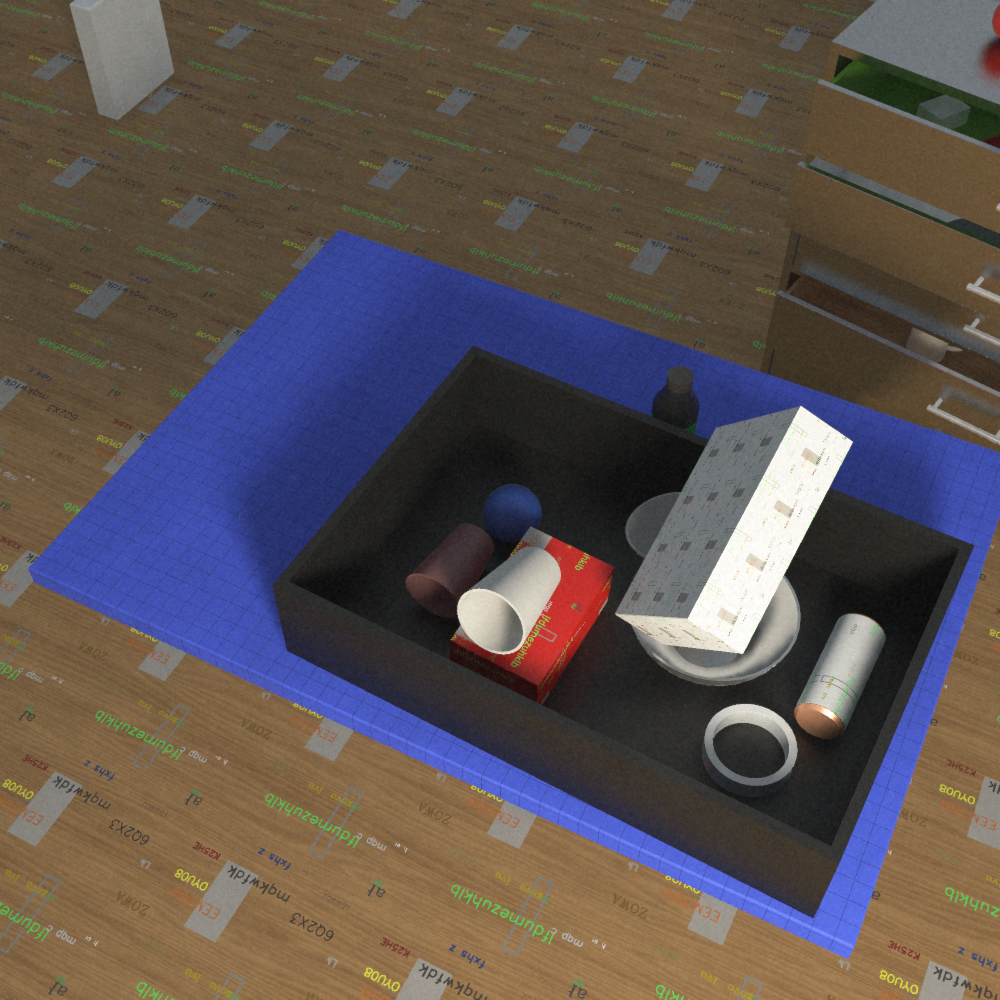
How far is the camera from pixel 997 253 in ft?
6.779

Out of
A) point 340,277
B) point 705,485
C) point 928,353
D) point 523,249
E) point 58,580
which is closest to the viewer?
point 705,485

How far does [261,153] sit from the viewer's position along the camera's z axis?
10.564 feet

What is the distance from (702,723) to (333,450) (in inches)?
22.05

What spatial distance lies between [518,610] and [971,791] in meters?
1.196

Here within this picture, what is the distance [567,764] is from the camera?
126.5cm

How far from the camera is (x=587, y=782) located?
127.0 centimetres

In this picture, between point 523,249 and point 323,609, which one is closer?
point 323,609

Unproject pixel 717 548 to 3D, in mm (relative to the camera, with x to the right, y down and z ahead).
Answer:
(195, 44, 1181)

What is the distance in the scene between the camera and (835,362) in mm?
2463

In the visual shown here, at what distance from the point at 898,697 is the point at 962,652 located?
1.144 m

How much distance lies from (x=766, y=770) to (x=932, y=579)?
0.283 metres

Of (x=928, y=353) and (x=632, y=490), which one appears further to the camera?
(x=928, y=353)

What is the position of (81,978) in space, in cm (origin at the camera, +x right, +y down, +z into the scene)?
(-61.4, 70.2, 193.0)

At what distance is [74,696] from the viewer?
223.6 centimetres

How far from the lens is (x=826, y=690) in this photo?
1.321 m

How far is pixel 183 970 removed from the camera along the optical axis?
1938mm
